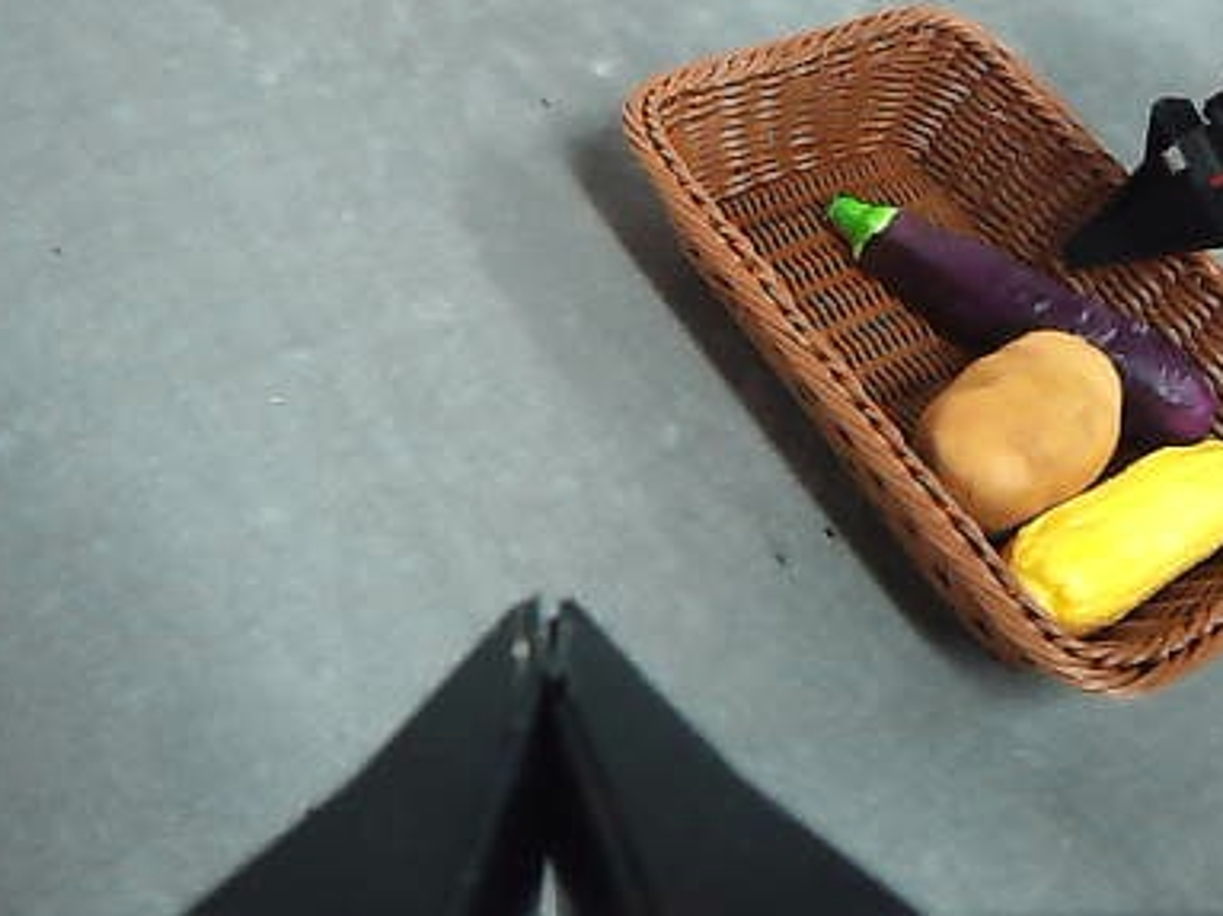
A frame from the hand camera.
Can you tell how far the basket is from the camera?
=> 65.9 cm
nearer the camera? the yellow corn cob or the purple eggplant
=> the yellow corn cob
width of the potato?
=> 7.4 cm
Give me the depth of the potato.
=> 49.8 cm
